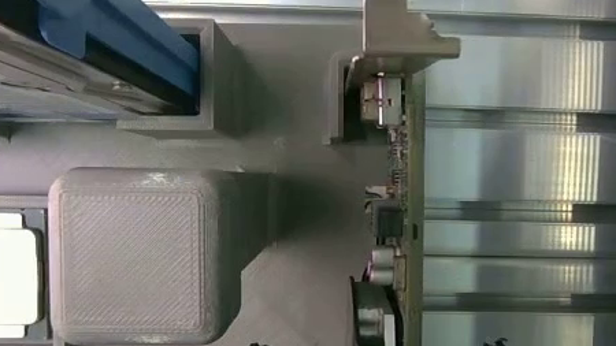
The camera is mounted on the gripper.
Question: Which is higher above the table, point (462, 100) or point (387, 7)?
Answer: point (387, 7)

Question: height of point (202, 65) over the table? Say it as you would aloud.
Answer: forty millimetres

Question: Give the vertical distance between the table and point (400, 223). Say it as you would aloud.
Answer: seventy-five millimetres

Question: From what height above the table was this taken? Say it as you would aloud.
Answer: two hundred twenty-eight millimetres

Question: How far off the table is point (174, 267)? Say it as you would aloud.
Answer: one hundred forty-two millimetres

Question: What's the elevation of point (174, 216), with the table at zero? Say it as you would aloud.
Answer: one hundred forty-two millimetres

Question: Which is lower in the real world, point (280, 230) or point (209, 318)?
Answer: point (280, 230)

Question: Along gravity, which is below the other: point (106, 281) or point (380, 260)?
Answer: point (380, 260)

